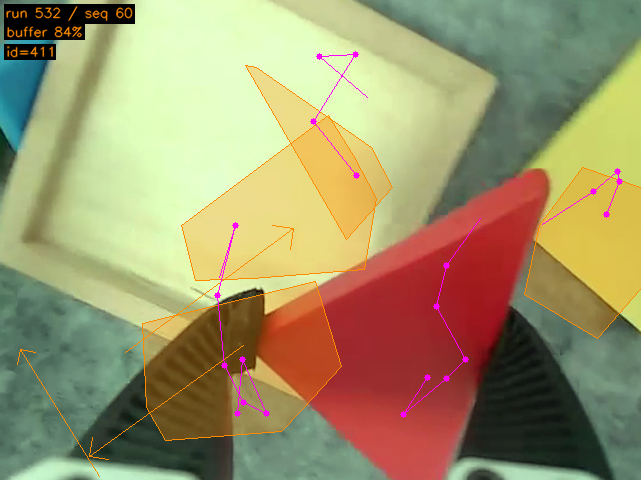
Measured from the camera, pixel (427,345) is 10.9 centimeters away.
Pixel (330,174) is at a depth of 17.5 centimeters.
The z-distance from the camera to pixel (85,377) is 20.3 centimeters.
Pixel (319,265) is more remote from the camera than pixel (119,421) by 9.7 centimeters.
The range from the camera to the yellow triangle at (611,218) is 17.1 centimeters.
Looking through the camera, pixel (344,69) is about 16.7 centimeters away.
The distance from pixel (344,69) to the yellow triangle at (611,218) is 9.9 centimeters.
